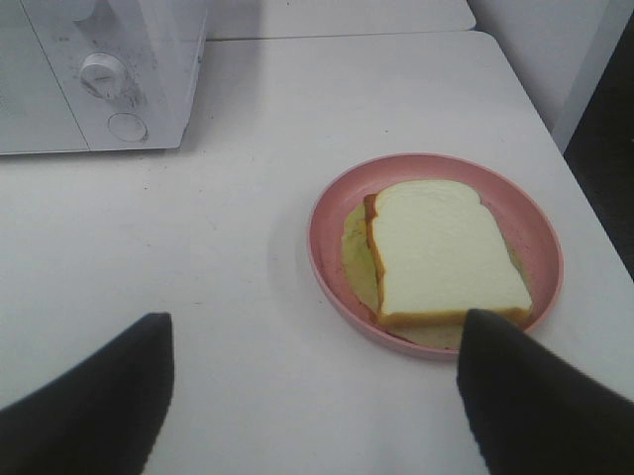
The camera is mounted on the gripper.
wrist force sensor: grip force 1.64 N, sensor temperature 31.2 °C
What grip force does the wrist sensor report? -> 1.64 N
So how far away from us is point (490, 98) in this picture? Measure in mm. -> In this image, the depth of point (490, 98) is roughly 590 mm.
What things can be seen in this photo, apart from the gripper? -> A plate, sliced bread and an appliance with a knob
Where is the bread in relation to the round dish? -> The bread is on the pink plate.
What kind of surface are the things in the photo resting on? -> A plain white countertop
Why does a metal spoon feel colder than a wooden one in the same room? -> Metal conducts heat away from your hand faster than wood does.
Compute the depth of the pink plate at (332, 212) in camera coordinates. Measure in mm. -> In this image, the depth of the pink plate at (332, 212) is roughly 449 mm.
